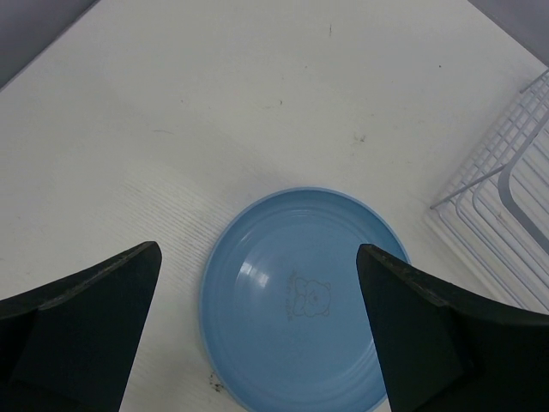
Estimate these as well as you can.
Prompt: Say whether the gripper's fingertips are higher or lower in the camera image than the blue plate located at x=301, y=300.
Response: higher

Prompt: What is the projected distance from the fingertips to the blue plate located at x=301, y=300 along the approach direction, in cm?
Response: 4.6

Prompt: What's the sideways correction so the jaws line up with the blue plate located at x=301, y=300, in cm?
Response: right 3.2

